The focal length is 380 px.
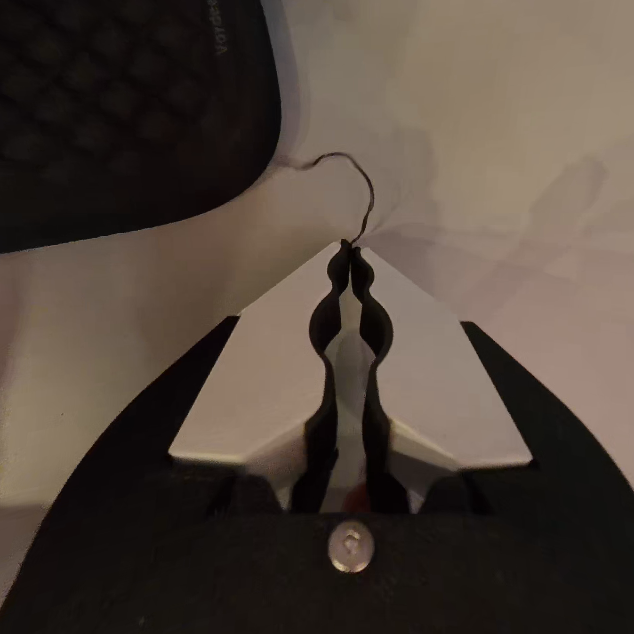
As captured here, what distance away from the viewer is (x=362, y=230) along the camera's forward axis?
0.511ft

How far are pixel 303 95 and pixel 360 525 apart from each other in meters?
0.160

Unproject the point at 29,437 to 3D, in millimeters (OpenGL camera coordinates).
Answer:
(-104, -43, -154)

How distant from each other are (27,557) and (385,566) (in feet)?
0.160

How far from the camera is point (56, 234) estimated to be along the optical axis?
0.149 m

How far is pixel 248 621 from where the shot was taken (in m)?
0.047

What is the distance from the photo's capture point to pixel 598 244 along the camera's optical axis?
0.512 feet

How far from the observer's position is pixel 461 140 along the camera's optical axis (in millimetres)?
156

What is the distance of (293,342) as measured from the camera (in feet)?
0.293

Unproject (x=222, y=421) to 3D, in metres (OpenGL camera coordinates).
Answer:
(-0.017, -0.019, -0.074)

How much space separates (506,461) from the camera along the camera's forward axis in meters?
0.064

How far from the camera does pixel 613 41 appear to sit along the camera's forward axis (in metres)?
0.155

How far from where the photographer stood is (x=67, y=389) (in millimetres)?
155

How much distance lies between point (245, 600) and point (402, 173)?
0.150m

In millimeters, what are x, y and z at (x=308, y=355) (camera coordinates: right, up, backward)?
(-1, -8, -86)
